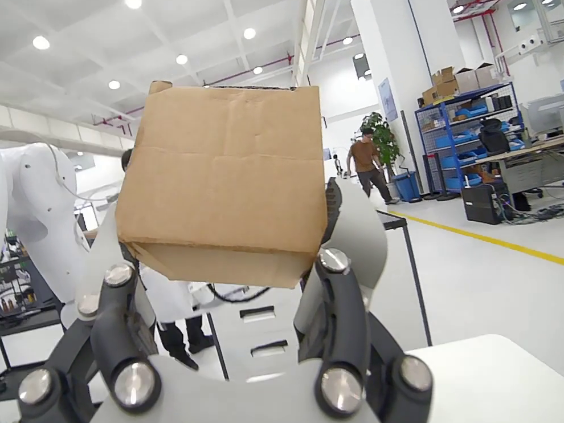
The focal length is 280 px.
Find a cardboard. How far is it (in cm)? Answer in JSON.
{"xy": [223, 197], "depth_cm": 10.6}
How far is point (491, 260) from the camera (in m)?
2.125
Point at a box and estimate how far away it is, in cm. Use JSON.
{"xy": [466, 78], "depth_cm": 402.4}
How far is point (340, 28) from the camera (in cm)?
620.9
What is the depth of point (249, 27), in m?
5.936
